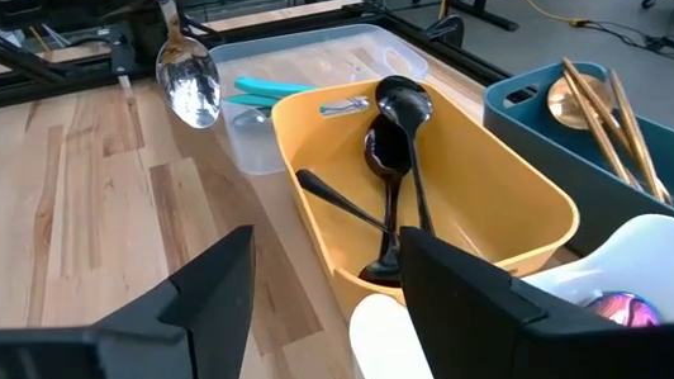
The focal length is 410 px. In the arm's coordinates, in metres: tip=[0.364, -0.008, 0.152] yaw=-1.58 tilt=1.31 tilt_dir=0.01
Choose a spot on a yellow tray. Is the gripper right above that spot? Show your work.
Yellow tray: at (513, 189)
Spot straight below the gripper: below the picture
Offset right in the picture: about 0.127 m
Offset up in the picture: about 0.132 m
Picture right, in the arm's axes = (cos(yaw), sin(yaw)) = (cos(-1.58), sin(-1.58)) = (-0.009, -1.000)
Picture up, in the arm's axes = (-sin(yaw), cos(yaw)) = (1.000, -0.009)
Move = offset right * picture right + offset up * picture up = 0.127 * (-0.009, -1.000) + 0.132 * (1.000, -0.009) = (0.131, -0.128) m
Target = tip + move = (0.364, -0.008) + (0.131, -0.128) = (0.495, -0.136) m
Length of the move = sqrt(0.131^2 + (-0.128)^2) = 0.183 m
Lined up (within 0.02 m)? 0.183 >= 0.02, so no
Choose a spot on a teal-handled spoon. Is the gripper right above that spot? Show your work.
Teal-handled spoon: at (180, 50)
Spot straight below the gripper: below the picture
Offset right in the picture: about -0.076 m
Offset up in the picture: about 0.157 m
Picture right, in the arm's axes = (cos(yaw), sin(yaw)) = (cos(-1.58), sin(-1.58)) = (-0.009, -1.000)
Picture up, in the arm's axes = (-sin(yaw), cos(yaw)) = (1.000, -0.009)
Move = offset right * picture right + offset up * picture up = -0.076 * (-0.009, -1.000) + 0.157 * (1.000, -0.009) = (0.158, 0.075) m
Target = tip + move = (0.364, -0.008) + (0.158, 0.075) = (0.522, 0.067) m
Length of the move = sqrt(0.158^2 + 0.075^2) = 0.175 m
Lined up (within 0.02 m)? 0.175 >= 0.02, so no
